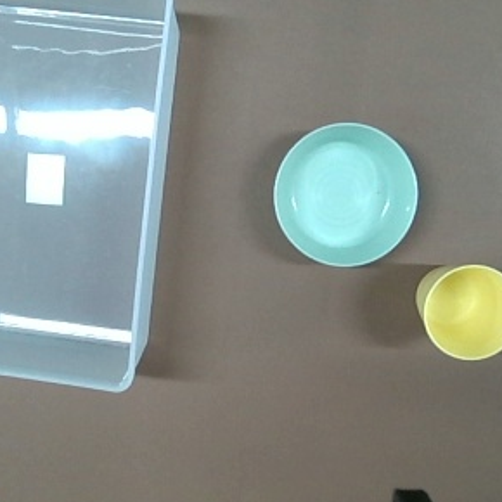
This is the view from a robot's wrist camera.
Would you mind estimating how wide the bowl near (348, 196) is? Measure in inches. Just about 4.8 inches.
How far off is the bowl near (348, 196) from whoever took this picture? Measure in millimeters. Somewhere near 605 millimeters.
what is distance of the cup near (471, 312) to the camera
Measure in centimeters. It's roughly 59.6 centimeters from the lens.
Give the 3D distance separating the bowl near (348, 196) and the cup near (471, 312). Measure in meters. About 0.150 meters apart.
